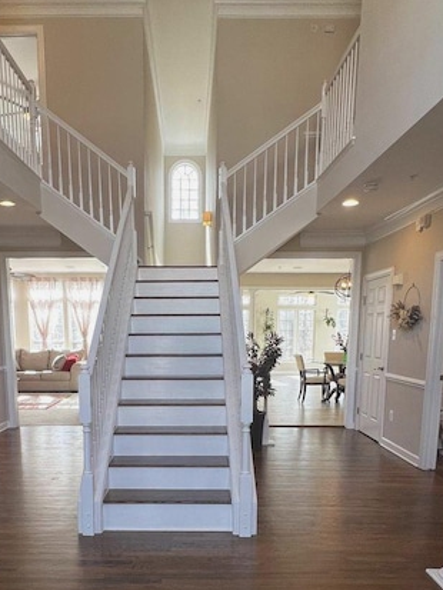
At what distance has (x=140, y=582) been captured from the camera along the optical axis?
2.34m

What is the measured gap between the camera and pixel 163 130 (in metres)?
10.4

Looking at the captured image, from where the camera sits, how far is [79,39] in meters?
6.94

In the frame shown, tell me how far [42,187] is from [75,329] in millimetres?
7238

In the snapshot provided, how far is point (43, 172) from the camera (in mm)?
5799

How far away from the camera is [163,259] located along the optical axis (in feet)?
32.6

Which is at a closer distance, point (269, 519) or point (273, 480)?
point (269, 519)

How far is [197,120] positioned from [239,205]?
4.09m

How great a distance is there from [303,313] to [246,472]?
11781 mm

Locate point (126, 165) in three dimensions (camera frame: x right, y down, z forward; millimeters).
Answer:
(-1285, -1568, 6945)

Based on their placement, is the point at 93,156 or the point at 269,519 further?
the point at 93,156

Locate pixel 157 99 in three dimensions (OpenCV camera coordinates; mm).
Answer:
(-1124, -3055, 9173)

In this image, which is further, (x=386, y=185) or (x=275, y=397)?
(x=275, y=397)

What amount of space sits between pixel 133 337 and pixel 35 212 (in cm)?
188

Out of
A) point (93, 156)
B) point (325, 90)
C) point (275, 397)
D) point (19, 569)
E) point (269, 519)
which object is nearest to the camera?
point (19, 569)

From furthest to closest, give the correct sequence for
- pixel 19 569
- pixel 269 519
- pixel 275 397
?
pixel 275 397
pixel 269 519
pixel 19 569

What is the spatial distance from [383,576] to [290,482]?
173 cm

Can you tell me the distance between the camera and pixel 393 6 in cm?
391

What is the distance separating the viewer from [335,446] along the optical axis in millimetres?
5683

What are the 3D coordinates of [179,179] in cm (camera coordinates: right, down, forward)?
(-94, -221, 1111)

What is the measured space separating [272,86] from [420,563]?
6.06 m

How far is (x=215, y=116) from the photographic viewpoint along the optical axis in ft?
24.1

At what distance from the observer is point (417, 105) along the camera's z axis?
11.0 ft
